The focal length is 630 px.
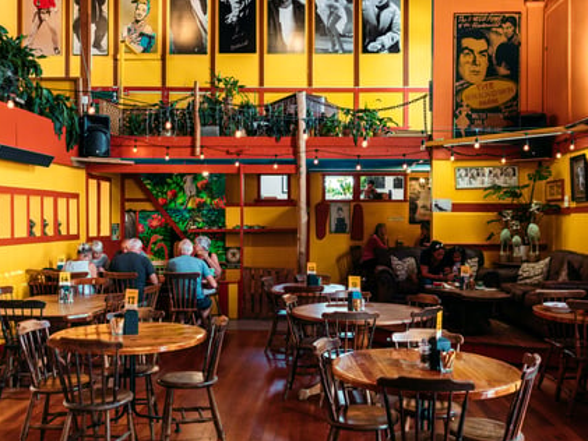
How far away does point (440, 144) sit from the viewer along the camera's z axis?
9.63 metres

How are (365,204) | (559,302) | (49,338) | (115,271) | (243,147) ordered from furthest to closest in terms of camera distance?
1. (365,204)
2. (243,147)
3. (115,271)
4. (559,302)
5. (49,338)

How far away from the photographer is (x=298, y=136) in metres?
9.87

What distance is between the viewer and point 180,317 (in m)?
7.78

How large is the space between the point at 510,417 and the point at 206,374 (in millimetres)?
2120

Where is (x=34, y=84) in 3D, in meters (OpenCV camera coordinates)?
(-3.60, -1.89, 8.77)

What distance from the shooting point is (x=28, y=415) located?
4.26m

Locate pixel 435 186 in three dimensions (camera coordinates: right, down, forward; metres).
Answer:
(2.29, -0.56, 10.18)

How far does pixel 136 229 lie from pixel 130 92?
3.39 m

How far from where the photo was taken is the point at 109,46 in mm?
14054

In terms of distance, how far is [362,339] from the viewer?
4.97 m

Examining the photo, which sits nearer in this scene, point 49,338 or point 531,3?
point 49,338

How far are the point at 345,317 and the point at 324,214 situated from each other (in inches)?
271

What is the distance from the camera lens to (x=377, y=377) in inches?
131

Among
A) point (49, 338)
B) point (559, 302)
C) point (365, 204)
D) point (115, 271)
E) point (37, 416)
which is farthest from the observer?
point (365, 204)

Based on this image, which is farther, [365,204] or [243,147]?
[365,204]

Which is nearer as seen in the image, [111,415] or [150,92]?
[111,415]

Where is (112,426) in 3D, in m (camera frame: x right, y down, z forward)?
(-1.39, 1.57, 4.92)

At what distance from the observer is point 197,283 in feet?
24.8

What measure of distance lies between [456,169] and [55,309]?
665 centimetres

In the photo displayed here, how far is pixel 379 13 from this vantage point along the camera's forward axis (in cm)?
1402

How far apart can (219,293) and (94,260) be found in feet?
8.07

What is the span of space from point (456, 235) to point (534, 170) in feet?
5.23
